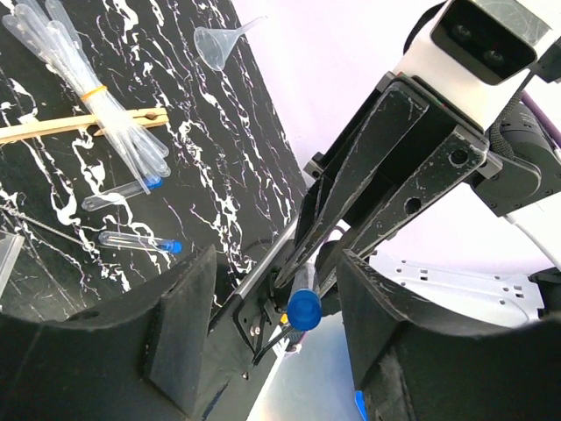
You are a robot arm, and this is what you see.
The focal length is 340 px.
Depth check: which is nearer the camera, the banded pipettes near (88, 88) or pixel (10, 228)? pixel (10, 228)
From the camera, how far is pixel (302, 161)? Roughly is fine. 27 inches
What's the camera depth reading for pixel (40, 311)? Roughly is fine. 10 inches
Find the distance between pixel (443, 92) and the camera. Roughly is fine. 7 inches
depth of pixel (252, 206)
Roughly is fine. 20 inches
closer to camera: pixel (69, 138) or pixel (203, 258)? pixel (203, 258)
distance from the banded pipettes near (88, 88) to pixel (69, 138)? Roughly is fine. 2 inches
